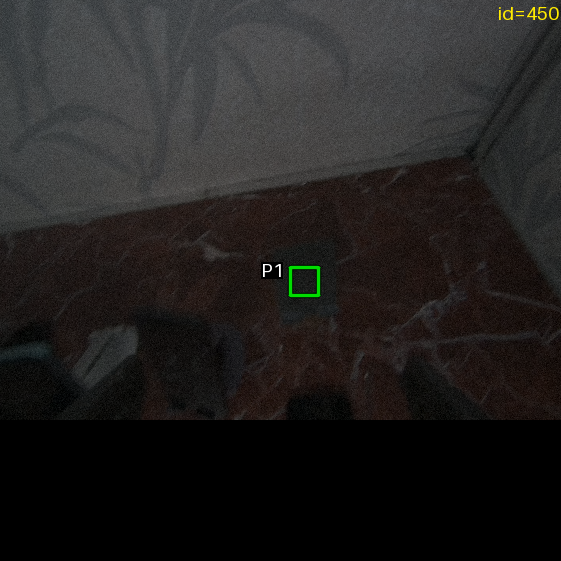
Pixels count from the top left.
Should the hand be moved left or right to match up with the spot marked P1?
right
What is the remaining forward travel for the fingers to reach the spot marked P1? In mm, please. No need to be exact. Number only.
166
